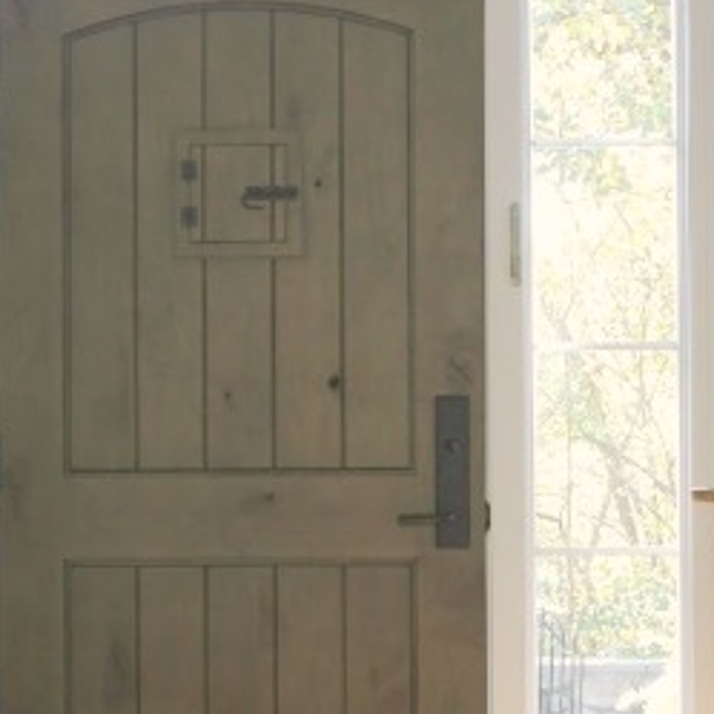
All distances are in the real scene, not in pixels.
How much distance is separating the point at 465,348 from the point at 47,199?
82 cm

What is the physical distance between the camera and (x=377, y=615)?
4.65 metres

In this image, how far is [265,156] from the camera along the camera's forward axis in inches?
183

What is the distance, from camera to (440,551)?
4.64m

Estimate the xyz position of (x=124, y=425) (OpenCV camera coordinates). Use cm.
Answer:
(-43, 13, 467)

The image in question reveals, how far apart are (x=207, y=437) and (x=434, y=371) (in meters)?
0.43

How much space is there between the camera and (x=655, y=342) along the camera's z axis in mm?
4669

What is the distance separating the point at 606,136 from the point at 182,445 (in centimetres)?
97

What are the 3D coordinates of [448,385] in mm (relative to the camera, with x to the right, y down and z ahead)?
(167, 52, 4646)

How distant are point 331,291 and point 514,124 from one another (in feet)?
1.49

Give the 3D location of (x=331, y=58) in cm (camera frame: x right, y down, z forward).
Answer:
(-5, -55, 466)

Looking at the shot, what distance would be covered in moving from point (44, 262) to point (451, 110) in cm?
80

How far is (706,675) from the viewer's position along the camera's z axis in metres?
4.60

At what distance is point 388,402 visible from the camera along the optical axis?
4.65 m

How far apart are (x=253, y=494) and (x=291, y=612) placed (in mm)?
225

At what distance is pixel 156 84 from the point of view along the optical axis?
15.3ft

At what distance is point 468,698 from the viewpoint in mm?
4638

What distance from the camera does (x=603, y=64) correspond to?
15.4ft
